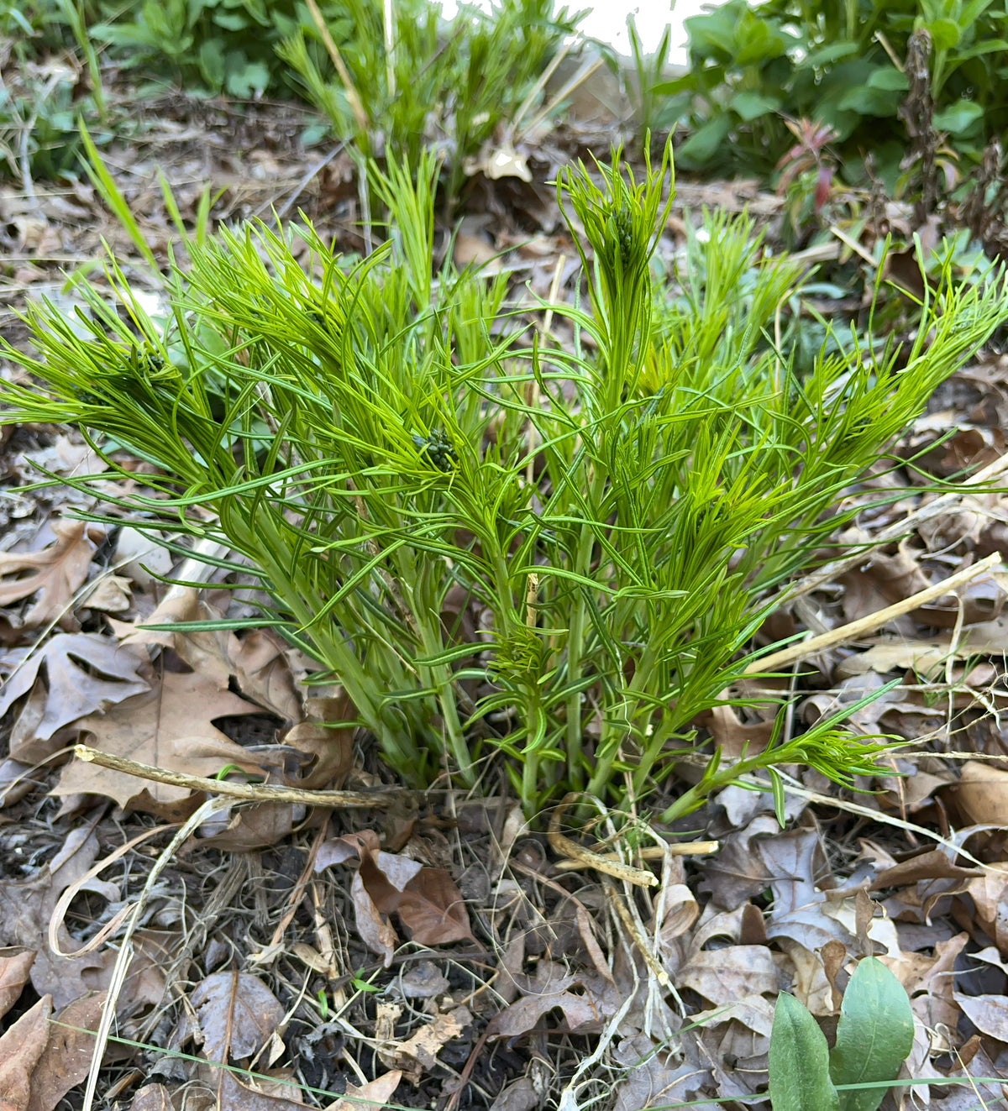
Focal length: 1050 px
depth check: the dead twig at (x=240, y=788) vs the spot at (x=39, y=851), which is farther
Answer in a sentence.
As for the dead twig at (x=240, y=788) and the spot at (x=39, y=851), the farther away is the spot at (x=39, y=851).

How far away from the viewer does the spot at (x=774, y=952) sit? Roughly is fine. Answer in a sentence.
In this image, the depth of the spot at (x=774, y=952) is roughly 520mm.

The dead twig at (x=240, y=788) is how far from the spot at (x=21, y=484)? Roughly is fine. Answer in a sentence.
The 3D distance between the spot at (x=21, y=484) and the dead twig at (x=240, y=788) comes to 343mm.

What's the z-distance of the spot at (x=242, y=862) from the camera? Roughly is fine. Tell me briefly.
The spot at (x=242, y=862) appears at a camera distance of 539mm.

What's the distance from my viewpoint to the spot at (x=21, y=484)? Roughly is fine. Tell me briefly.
The camera is separated from the spot at (x=21, y=484) by 709mm.

